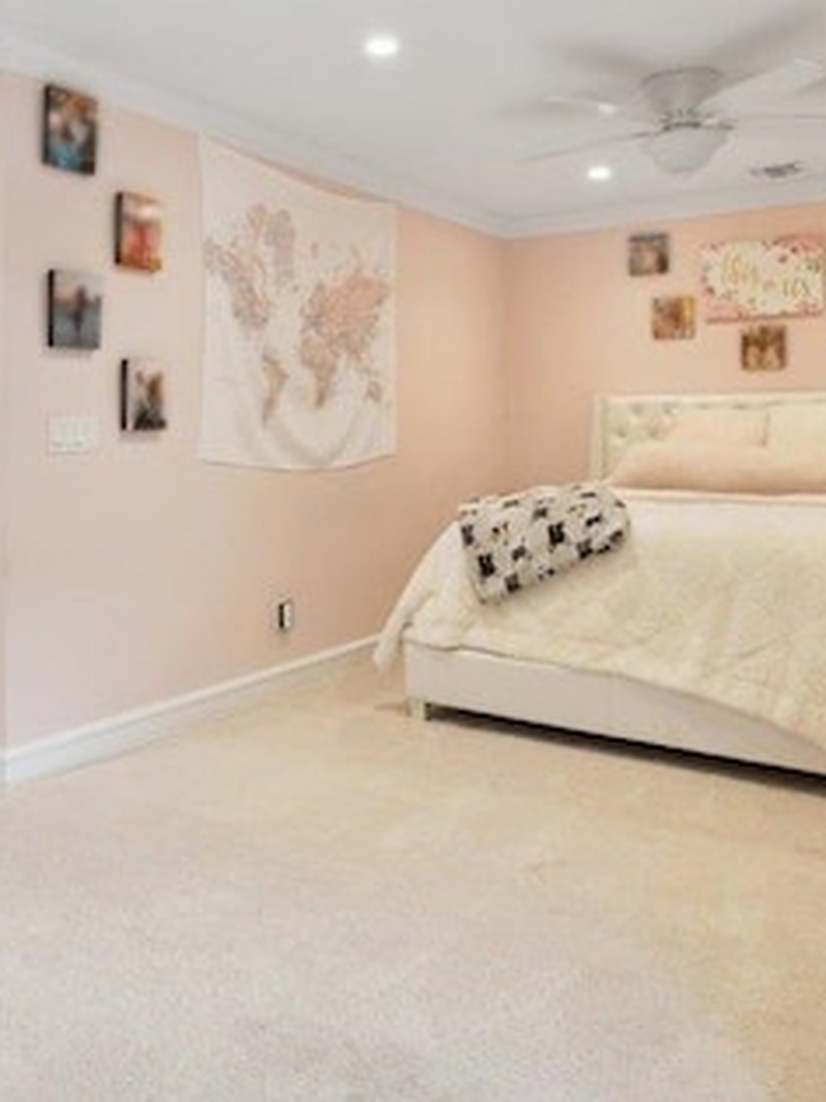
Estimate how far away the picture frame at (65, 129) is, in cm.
340.6
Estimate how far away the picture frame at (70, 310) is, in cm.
343.8
